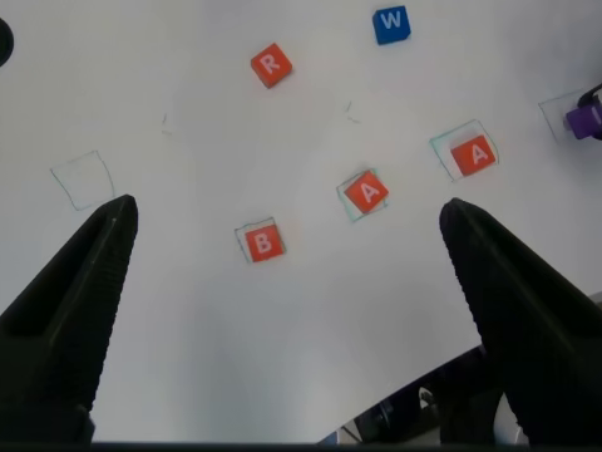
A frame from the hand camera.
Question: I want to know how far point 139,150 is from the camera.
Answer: 15.2 inches

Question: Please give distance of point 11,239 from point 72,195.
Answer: 2.9 inches

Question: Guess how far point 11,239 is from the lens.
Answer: 14.4 inches

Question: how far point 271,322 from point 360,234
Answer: 4.9 inches

